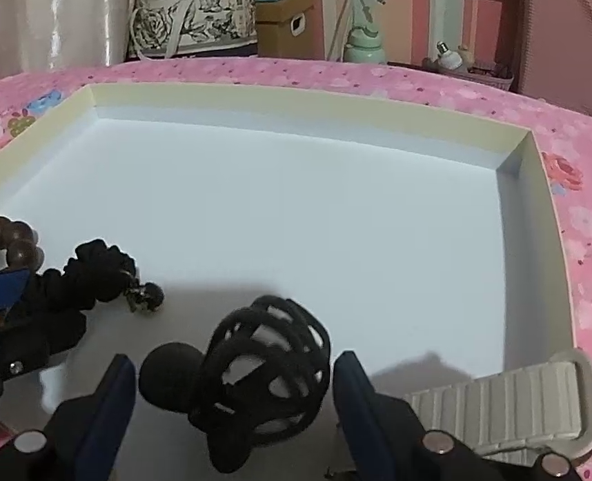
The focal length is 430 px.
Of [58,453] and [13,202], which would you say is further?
[13,202]

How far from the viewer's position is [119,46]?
61.0cm

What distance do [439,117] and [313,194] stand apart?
0.306ft

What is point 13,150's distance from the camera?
240mm

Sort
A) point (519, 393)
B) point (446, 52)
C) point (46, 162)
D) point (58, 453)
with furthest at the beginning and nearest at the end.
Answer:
point (446, 52), point (46, 162), point (519, 393), point (58, 453)

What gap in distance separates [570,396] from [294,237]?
0.149 m

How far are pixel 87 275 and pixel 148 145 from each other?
15.3 centimetres

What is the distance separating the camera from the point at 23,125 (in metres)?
0.316

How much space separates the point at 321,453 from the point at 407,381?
0.042 metres

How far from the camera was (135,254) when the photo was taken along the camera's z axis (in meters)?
0.202

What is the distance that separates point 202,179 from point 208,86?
7.8cm

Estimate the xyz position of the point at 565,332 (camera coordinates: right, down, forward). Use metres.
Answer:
(0.099, 0.032, 0.129)

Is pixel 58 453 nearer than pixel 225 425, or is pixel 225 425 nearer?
pixel 58 453

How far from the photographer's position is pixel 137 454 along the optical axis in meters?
0.128

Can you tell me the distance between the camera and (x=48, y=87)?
15.32 inches

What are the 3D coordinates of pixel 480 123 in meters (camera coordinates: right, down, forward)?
(0.113, -0.069, 0.232)

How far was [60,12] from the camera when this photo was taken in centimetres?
53.6

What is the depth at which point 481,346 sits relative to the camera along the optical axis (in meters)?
0.158

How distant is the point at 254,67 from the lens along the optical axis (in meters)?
0.362

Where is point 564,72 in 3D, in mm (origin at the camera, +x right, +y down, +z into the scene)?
(641, -383, 792)

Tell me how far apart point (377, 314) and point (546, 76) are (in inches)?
37.13

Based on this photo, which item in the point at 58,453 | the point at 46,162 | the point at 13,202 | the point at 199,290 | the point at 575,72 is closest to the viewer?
the point at 58,453

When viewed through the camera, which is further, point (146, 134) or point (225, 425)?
point (146, 134)
